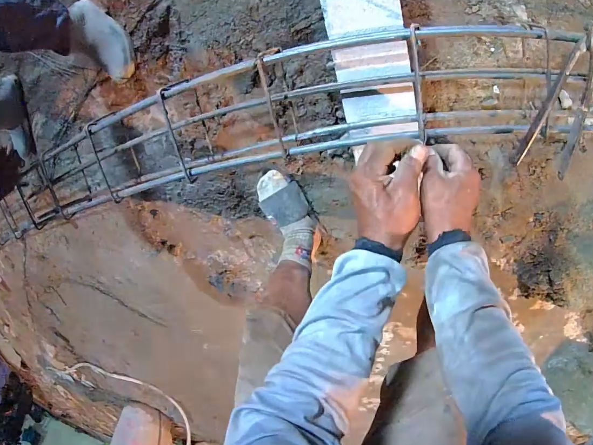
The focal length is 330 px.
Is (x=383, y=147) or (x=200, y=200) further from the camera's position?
(x=200, y=200)

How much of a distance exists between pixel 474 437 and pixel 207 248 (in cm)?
87.8

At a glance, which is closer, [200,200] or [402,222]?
[402,222]

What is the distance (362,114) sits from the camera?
1.479 feet

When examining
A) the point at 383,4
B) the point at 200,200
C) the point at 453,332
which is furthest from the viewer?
the point at 200,200

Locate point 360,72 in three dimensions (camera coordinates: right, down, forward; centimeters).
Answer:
(7.8, -20.4, 41.3)

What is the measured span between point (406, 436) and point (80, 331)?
197.4 cm

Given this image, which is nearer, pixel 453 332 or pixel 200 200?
pixel 453 332

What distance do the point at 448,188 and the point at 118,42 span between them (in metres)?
0.771

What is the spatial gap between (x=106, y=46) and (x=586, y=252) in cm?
132.1

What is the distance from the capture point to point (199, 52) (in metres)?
0.632

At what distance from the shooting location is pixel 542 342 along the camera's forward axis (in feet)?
3.304

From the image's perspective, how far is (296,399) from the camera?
0.878 ft

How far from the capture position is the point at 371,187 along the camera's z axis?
31.6cm

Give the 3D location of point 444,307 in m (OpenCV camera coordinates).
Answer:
(0.151, 0.087, 0.310)

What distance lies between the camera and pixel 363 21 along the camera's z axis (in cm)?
37.1

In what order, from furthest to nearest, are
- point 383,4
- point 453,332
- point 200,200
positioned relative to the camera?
1. point 200,200
2. point 383,4
3. point 453,332

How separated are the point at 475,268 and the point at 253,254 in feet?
2.396

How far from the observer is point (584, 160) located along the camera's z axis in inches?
22.12

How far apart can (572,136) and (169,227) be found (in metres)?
0.983

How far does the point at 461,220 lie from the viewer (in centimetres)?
32.0

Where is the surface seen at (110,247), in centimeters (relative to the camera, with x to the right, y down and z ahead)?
(-68.1, 7.5, 107.1)

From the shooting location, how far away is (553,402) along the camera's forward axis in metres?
0.205
